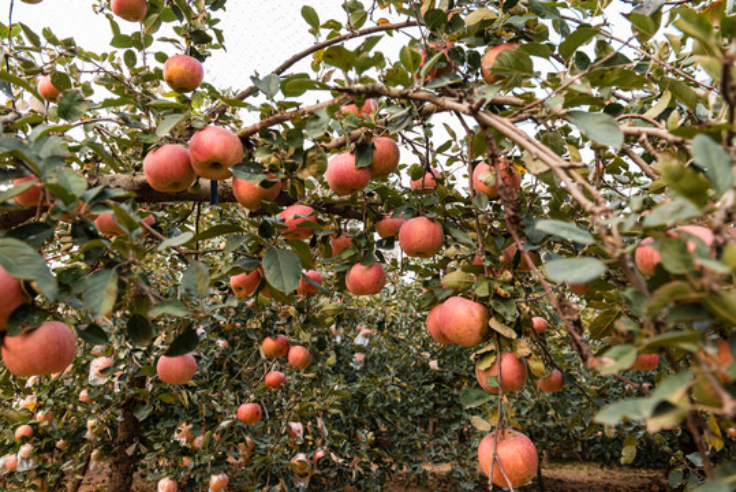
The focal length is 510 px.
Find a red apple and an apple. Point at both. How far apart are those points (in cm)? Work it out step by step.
Red apple: at (215, 152), depth ≈ 74.3 cm
Apple: at (508, 458), depth ≈ 69.7 cm
Gap across the image ≈ 59.4 cm
Depth gap = 74.3 - 69.7 = 4.6 cm
Total distance = sqrt(gap across the image^2 + depth gap^2) = sqrt(59.4^2 + 4.6^2) = 59.6 cm
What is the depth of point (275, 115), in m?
0.751
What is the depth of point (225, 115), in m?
0.871
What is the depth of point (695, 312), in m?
0.359
